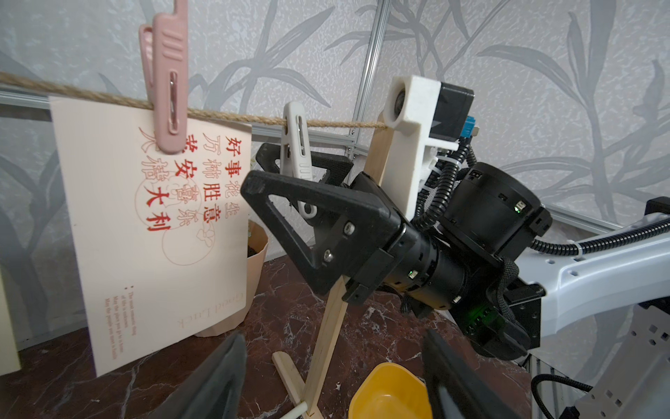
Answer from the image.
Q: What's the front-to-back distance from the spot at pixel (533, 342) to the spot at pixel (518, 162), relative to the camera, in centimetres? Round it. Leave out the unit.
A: 40
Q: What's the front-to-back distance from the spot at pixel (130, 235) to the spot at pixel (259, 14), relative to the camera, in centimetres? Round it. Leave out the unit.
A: 39
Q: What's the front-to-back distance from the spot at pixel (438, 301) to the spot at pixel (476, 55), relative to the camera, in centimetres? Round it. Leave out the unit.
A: 44
